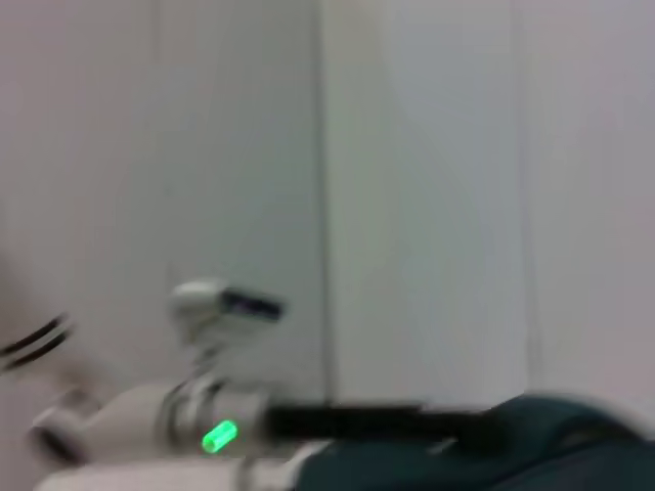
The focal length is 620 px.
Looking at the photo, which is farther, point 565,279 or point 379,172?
point 379,172

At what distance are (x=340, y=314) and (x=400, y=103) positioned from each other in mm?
539

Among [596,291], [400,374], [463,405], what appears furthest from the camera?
[400,374]

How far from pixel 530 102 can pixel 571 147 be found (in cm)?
8.1

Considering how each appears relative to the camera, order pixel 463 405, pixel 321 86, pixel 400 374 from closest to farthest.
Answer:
pixel 463 405, pixel 400 374, pixel 321 86

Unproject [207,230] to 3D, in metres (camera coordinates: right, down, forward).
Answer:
(-0.287, -0.038, 1.399)

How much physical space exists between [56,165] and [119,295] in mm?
307

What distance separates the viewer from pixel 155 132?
4.485 feet

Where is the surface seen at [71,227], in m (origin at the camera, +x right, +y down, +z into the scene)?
(-0.568, -0.043, 1.348)

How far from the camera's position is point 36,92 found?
51.79 inches

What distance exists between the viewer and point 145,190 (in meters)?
1.371

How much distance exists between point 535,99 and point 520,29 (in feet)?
0.271

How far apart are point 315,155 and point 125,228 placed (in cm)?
45.1

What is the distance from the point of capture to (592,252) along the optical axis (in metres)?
0.607

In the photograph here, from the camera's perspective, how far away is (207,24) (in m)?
1.375

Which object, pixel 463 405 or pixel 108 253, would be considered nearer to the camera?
pixel 463 405

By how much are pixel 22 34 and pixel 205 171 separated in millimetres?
461

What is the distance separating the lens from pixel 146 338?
1393mm

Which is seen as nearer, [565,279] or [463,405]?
[565,279]

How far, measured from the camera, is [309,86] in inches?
55.39

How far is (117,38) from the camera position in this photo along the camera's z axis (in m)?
1.342

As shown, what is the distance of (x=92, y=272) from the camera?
1.363 m

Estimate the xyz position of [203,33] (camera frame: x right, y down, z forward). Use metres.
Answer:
(-0.288, -0.472, 1.374)
